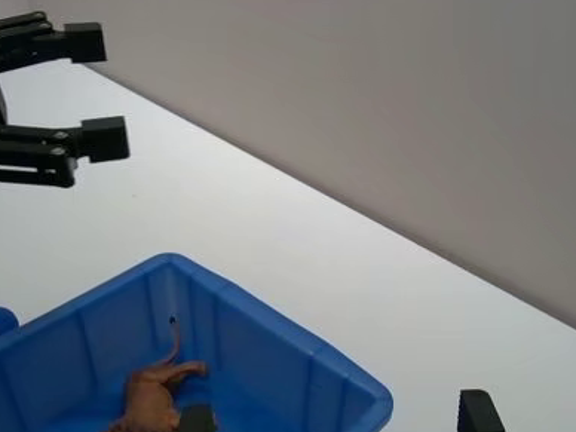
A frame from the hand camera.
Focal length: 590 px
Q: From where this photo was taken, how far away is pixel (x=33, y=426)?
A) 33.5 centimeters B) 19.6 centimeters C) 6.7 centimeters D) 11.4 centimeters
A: A)
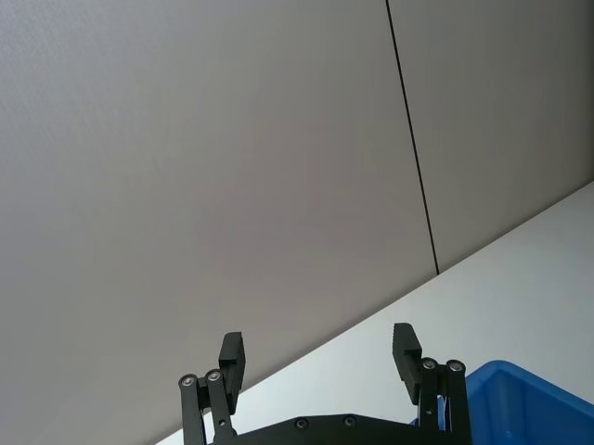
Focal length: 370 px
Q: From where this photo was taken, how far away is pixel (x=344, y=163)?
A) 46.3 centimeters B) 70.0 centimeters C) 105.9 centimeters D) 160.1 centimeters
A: A)
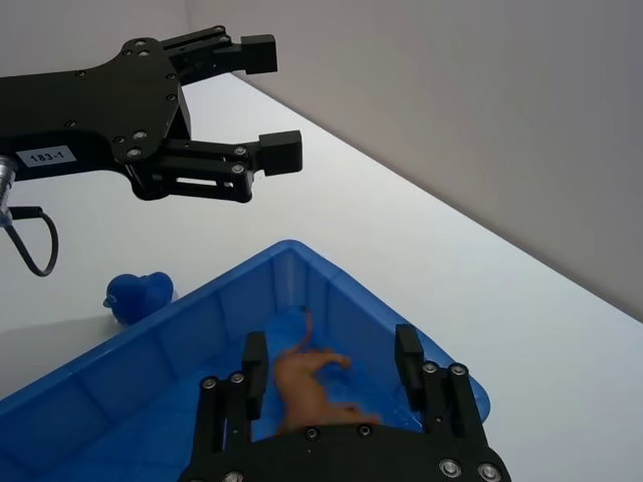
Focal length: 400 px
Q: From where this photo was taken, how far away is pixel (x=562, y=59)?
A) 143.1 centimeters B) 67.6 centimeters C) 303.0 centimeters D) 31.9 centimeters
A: D)
